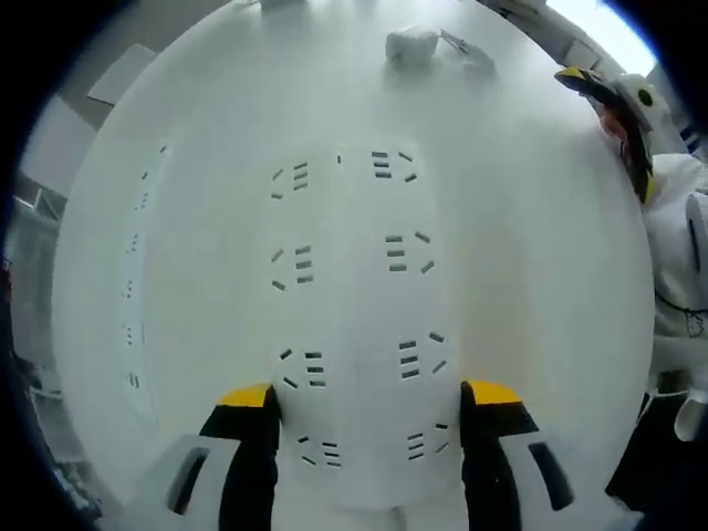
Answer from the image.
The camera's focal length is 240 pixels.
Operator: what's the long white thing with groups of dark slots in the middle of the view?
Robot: A power strip
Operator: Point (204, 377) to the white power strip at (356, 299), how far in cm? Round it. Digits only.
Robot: 13
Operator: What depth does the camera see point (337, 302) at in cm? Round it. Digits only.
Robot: 9
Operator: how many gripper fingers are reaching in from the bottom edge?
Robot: Two gripper fingers reach in from the bottom edge.
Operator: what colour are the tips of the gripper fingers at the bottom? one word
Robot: Yellow
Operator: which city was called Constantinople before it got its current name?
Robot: Istanbul was formerly called Constantinople.
